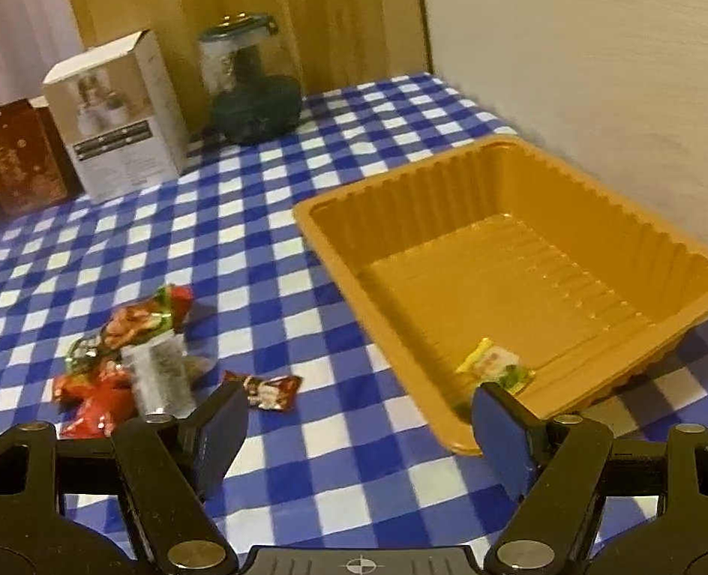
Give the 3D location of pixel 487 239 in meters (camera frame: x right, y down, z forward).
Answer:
(0.114, -0.040, 0.468)

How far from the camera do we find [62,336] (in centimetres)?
47.7

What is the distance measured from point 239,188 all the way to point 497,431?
563mm

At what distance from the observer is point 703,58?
0.999 feet

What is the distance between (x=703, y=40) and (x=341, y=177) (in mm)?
403

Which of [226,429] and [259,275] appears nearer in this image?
[226,429]

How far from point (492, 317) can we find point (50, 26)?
5.136 feet

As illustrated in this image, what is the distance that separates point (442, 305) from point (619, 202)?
152 mm

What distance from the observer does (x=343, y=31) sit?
77.4 cm

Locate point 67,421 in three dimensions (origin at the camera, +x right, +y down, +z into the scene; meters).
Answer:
(-0.221, 0.106, 0.388)

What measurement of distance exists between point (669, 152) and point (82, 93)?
63.3 cm

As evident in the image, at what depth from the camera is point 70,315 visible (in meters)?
0.501

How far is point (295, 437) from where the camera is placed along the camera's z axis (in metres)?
0.345

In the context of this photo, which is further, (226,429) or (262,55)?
(262,55)

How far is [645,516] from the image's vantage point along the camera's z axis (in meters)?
0.234

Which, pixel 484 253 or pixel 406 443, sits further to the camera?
pixel 484 253

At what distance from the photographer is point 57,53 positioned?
1390 millimetres

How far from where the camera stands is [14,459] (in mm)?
76

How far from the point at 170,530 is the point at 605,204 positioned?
38.4cm

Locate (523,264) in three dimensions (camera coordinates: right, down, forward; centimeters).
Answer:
(13.5, -1.8, 43.5)

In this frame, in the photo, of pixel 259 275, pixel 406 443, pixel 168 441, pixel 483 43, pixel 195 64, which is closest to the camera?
pixel 168 441

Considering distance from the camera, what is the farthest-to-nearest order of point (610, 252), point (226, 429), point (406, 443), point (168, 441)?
point (610, 252), point (406, 443), point (226, 429), point (168, 441)

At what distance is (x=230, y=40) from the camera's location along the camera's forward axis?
2.092ft
